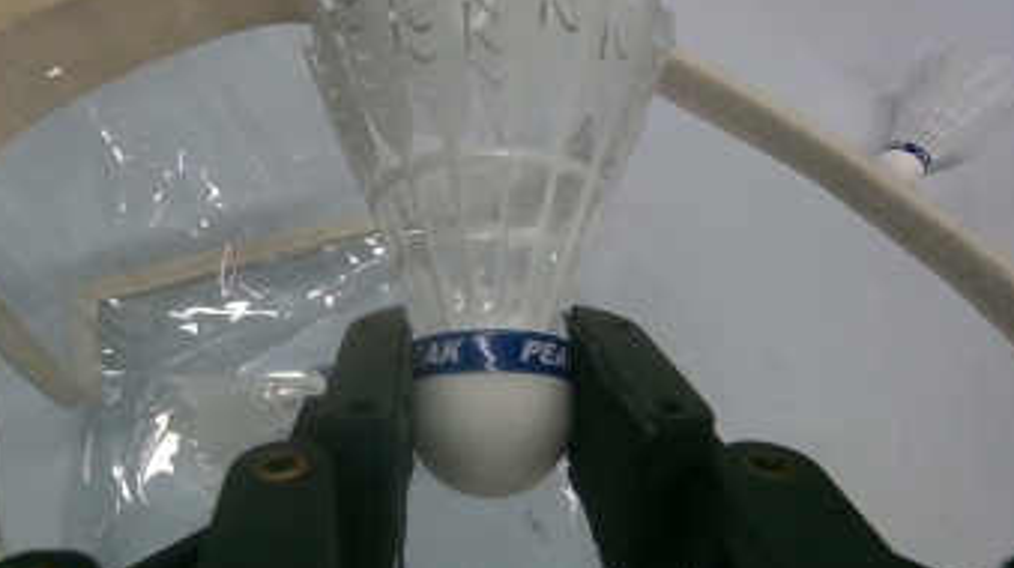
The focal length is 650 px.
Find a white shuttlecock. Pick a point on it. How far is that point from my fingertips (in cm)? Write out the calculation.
Where the fingertips would meet: pixel (480, 366), depth ≈ 11.4 cm
White shuttlecock: pixel (964, 91), depth ≈ 36.3 cm
Ahead = object depth - fingertip depth = 36.3 - 11.4 = 24.9 cm
Right of the fingertips ≈ 29.5 cm
Down from the fingertips ≈ -13.9 cm
Total distance = sqrt(ahead^2 + right^2 + down^2) = sqrt(24.9^2 + 29.5^2 + (-13.9)^2) = 41.0 cm
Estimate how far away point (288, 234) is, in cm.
30.9
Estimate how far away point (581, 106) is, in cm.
8.9
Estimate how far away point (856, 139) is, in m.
0.397
